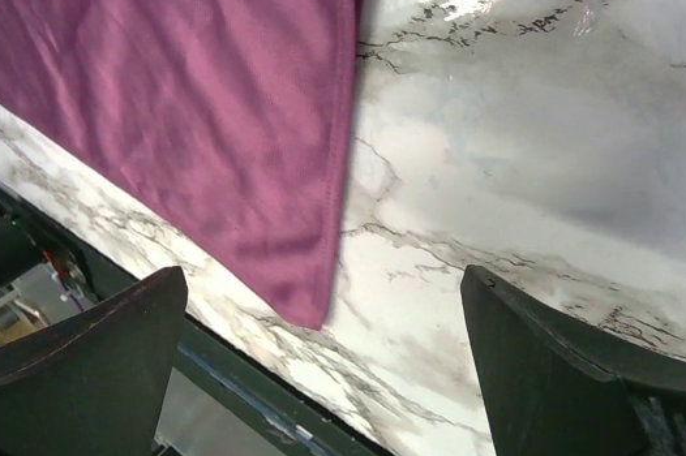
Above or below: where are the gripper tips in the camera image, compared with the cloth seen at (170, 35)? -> Below.
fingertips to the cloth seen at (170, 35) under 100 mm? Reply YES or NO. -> NO.
